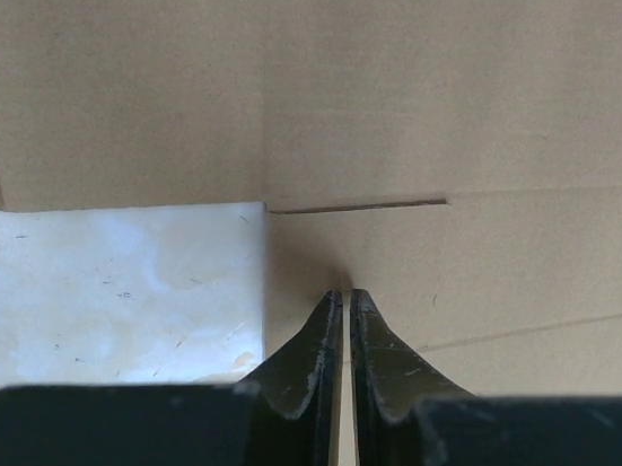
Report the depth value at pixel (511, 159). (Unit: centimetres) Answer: Approximately 15.0 cm
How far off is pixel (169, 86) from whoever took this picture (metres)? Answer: Approximately 0.115 m
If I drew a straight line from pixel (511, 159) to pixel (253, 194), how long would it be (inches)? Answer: Approximately 3.2 in
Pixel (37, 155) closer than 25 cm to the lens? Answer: Yes
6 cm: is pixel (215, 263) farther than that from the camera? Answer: Yes
